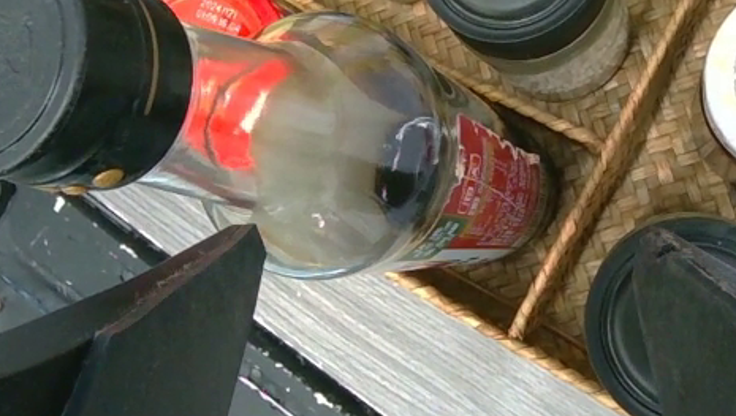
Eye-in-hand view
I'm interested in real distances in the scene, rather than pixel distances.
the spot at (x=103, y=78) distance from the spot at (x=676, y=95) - 10 inches.
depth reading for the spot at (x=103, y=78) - 4 inches.
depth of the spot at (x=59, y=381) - 3 inches.
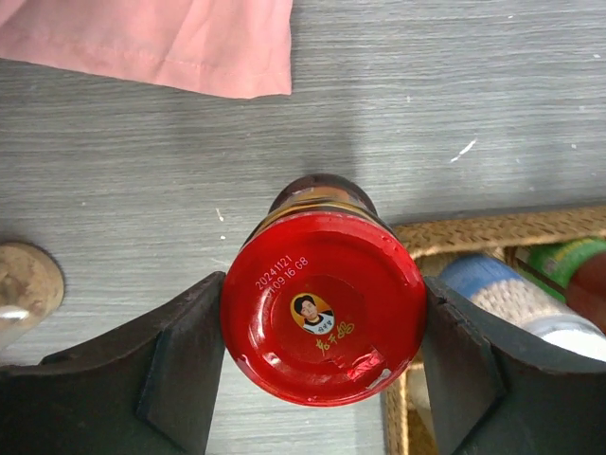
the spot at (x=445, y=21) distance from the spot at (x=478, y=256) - 6 inches.
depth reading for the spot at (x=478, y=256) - 10 inches.
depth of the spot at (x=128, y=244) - 13 inches.
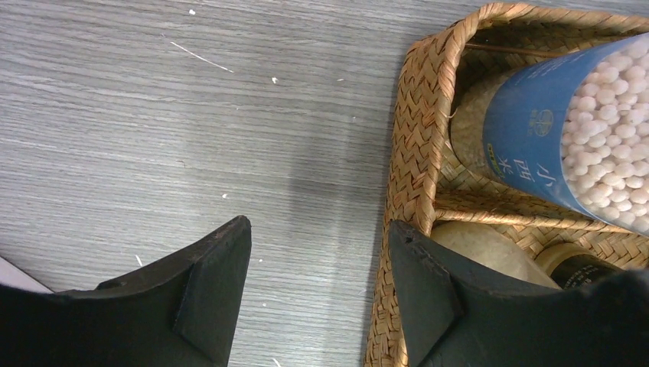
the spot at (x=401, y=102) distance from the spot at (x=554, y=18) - 3 inches.
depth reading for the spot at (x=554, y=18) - 5 inches.
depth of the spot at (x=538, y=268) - 7 inches.
